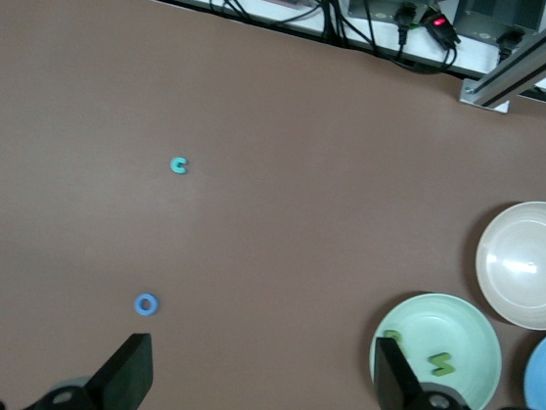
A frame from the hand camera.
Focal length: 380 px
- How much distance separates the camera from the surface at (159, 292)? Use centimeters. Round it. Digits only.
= 59
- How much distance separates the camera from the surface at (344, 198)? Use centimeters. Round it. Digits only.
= 60
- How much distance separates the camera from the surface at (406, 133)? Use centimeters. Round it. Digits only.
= 61
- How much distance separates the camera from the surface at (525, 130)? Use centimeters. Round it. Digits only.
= 61
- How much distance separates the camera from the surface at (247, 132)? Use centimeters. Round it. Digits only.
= 61
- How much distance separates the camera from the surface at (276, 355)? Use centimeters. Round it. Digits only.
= 58
